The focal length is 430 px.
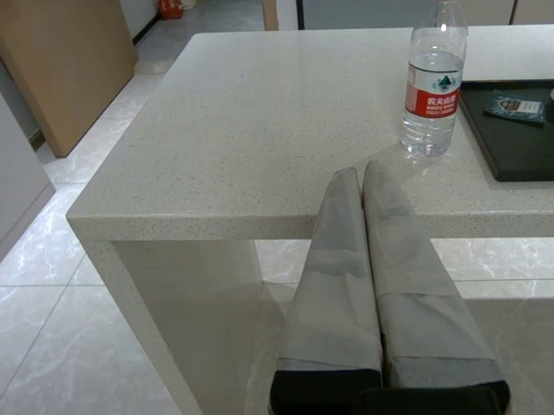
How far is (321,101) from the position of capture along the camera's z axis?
67.8 cm

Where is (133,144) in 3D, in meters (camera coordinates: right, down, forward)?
(-0.193, -0.087, 0.615)

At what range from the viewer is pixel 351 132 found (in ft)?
1.970

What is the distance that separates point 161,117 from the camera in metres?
0.673

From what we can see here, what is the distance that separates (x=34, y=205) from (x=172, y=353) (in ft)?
4.855

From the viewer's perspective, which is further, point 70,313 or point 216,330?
point 70,313

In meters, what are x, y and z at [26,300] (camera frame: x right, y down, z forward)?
(-0.856, 0.322, 1.579)

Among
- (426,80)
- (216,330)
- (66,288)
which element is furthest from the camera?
(66,288)

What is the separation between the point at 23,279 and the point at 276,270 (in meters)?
0.913

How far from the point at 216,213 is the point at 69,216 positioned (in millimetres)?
165

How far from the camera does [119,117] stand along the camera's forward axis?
264.5 centimetres

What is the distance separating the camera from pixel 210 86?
749 millimetres

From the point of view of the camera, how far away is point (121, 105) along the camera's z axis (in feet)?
9.157

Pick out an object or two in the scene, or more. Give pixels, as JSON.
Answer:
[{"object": "clear water bottle", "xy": [433, 68]}]

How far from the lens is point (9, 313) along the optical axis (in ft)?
5.087

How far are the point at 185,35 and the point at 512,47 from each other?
344.8cm

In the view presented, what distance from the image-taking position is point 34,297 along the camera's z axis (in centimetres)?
158.3

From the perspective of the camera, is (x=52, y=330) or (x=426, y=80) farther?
(x=52, y=330)
